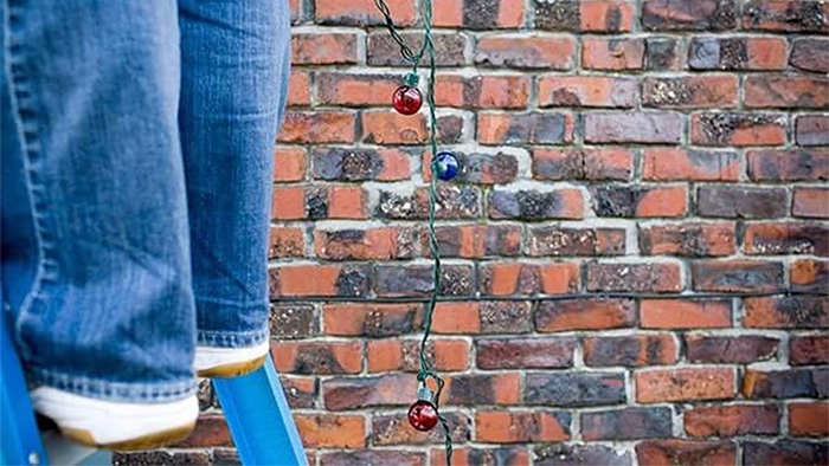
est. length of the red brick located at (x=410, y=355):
23 cm
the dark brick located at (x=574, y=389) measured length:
23 cm
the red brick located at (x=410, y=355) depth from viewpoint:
362 cm
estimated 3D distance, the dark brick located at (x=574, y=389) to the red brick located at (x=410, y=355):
40 cm
